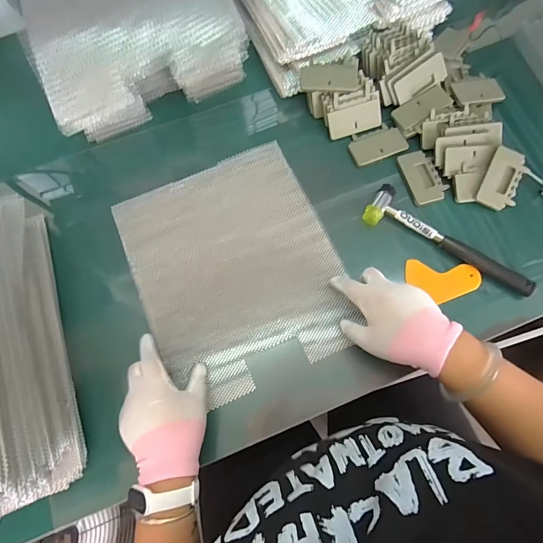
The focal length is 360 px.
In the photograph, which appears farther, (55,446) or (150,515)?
(55,446)

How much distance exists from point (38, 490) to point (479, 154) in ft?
2.242

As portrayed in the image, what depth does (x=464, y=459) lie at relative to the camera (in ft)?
0.882

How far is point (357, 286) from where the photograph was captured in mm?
450

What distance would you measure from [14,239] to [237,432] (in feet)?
1.265

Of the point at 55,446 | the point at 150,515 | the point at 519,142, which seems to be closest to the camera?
the point at 150,515

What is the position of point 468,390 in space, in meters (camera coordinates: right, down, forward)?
(0.200, 0.121, 0.367)

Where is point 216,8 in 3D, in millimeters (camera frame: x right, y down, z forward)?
(-73, -347, 478)

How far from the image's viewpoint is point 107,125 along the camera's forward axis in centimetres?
58.1

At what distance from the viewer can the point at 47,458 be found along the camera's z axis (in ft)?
1.226

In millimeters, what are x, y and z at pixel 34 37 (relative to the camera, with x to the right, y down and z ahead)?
(-406, -402, 620)

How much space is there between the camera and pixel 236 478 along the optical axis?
0.651m

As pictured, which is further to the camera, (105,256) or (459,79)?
(105,256)

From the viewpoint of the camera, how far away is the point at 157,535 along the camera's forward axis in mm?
358

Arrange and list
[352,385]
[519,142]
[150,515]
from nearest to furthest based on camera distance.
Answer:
1. [150,515]
2. [352,385]
3. [519,142]

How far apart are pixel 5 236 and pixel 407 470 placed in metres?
0.510

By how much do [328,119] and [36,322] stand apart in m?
0.494

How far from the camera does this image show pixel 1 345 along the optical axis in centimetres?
37.7

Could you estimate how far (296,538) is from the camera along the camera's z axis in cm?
25.8

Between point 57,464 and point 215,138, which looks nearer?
point 57,464

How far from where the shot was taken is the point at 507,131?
0.685 metres

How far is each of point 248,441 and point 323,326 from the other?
18.4 centimetres

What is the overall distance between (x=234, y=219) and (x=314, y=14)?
324 millimetres
